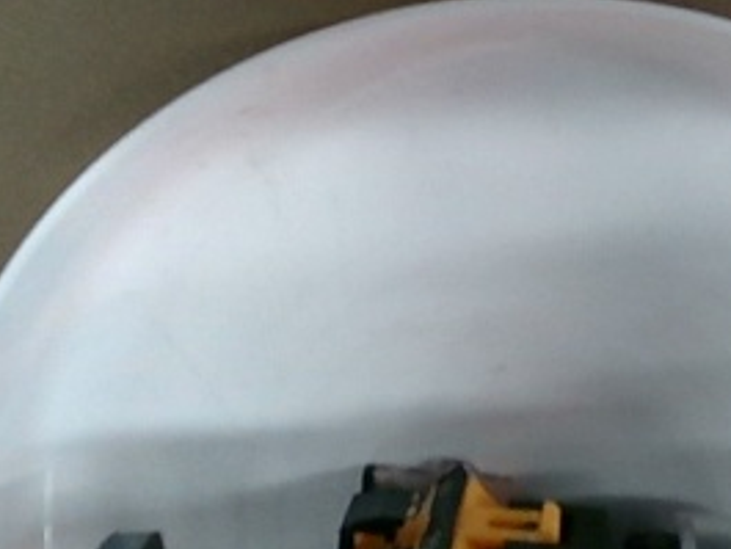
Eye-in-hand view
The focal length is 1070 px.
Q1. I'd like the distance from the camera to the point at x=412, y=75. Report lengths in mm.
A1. Somewhere near 155 mm.

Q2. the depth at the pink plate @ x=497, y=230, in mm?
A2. 165 mm.

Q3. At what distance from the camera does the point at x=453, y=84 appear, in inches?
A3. That's 6.1 in.

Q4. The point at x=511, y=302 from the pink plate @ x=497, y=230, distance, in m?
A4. Close to 0.012 m.

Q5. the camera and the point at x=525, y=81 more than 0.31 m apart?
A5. no

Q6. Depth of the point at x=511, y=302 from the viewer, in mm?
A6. 169 mm or so.

